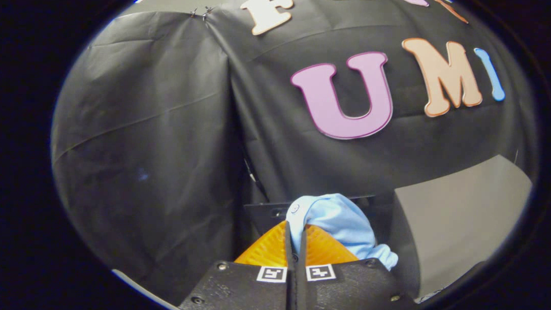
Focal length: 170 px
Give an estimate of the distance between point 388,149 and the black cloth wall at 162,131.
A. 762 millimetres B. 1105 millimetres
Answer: A
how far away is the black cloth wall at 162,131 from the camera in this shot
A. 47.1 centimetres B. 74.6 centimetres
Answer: A
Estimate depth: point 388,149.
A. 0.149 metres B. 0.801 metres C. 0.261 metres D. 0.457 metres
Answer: D
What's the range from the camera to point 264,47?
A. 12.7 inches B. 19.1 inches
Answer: B
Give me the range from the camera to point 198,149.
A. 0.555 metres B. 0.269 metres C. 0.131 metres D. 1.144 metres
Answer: A
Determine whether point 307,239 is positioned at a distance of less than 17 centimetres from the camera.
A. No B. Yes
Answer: B
